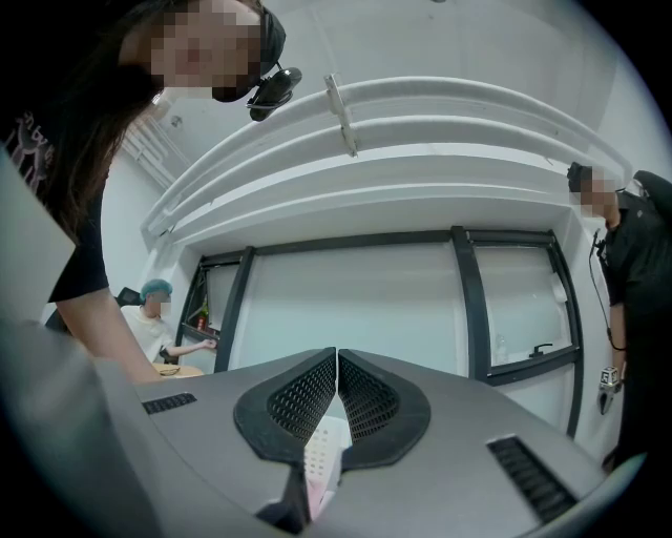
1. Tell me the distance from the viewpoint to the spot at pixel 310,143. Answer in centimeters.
70.5
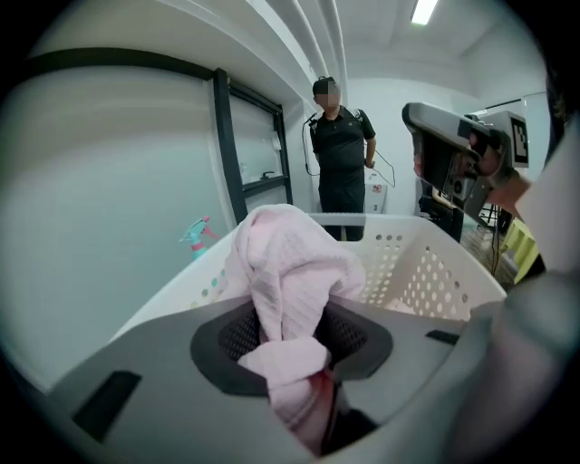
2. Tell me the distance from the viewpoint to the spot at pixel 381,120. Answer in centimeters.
168.8
